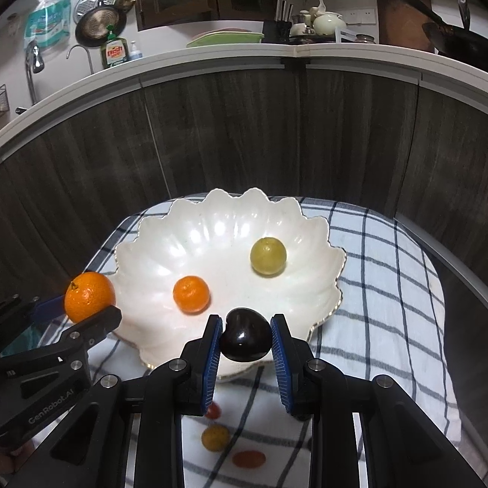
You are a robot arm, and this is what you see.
Pulling the checked cloth at <387, 326> to centre it in the picture: is the trailing edge its right or left side?
1: left
2: right
2
In the OpenGL convention, where the camera looks down the negative z axis, which object has the more negative z value, the yellow-green round fruit at <268, 253> or the glossy dark cherry at <245, 341>?
1: the glossy dark cherry
2: the yellow-green round fruit
2
If the robot turns its camera a little to the right, does the checked cloth at <387, 326> move toward the middle of the view?
1: no
2: yes
2
If this photo were converted to a disparity image with closer points shown lighter, which would be darker, the yellow-green round fruit at <268, 253> or the glossy dark cherry at <245, 341>?
1: the yellow-green round fruit
2: the glossy dark cherry
1
